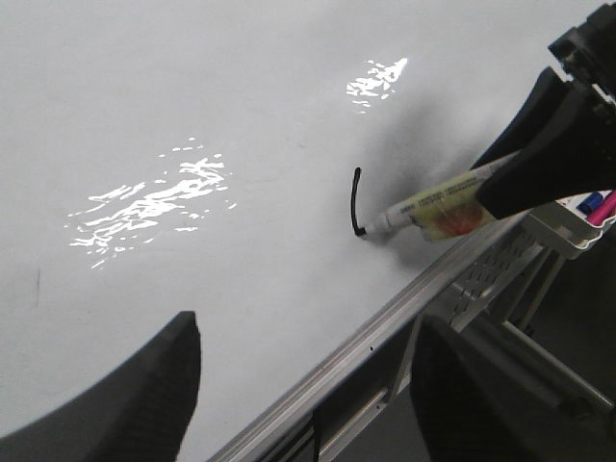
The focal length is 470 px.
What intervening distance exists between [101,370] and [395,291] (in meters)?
0.184

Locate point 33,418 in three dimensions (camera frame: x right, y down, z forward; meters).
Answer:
(-0.122, 0.091, 0.211)

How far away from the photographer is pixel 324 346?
0.292 meters

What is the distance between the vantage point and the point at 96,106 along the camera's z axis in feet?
0.728

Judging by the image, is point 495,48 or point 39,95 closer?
point 39,95

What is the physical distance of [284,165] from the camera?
0.274m

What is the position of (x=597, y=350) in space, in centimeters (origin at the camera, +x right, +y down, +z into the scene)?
(70.6, 34.0, 117.3)

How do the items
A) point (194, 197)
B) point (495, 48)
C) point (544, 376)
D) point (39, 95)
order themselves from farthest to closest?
point (544, 376), point (495, 48), point (194, 197), point (39, 95)

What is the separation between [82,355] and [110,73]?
0.132 m

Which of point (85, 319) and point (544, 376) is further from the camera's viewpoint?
point (544, 376)

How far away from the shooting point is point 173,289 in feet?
0.795

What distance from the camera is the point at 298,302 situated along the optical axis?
0.921ft

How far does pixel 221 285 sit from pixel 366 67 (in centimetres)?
16.2

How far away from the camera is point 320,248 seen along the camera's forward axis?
288 millimetres

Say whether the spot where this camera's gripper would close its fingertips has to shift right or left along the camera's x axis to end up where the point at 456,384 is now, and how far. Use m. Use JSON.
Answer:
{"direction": "right", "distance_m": 0.028}

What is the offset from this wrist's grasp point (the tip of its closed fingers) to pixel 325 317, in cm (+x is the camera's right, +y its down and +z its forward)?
(1.1, 3.2, 17.5)

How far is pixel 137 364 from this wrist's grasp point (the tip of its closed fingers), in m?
0.044

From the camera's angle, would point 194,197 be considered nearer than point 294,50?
Yes

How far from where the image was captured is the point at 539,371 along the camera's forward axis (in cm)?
113.6

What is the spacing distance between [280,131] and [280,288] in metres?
0.090

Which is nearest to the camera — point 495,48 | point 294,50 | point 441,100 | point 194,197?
point 194,197

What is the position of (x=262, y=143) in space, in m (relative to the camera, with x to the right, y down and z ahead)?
(-0.026, -0.038, 0.266)

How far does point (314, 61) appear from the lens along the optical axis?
0.282m

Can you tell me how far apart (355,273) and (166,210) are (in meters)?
0.127

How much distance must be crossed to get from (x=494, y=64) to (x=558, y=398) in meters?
1.031

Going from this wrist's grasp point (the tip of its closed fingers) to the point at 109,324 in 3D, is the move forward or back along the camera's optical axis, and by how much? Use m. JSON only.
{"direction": "forward", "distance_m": 0.110}

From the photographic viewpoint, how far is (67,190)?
0.216m
